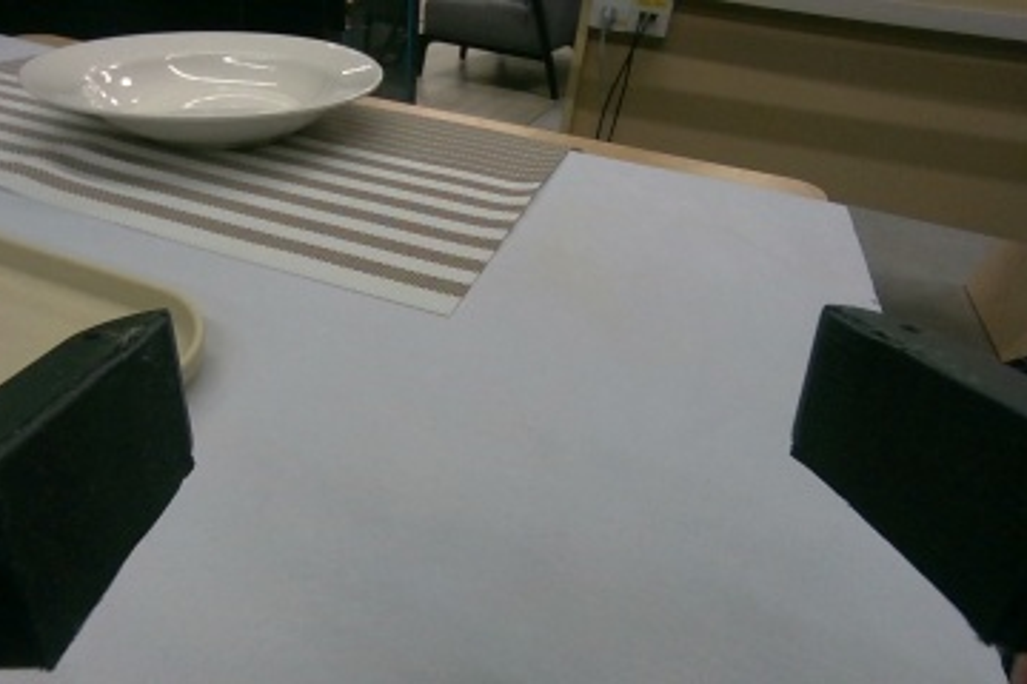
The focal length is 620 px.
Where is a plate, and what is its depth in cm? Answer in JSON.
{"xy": [192, 89], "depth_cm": 43.7}
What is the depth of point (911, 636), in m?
0.145
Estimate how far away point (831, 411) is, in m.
0.084
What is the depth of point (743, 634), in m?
0.143
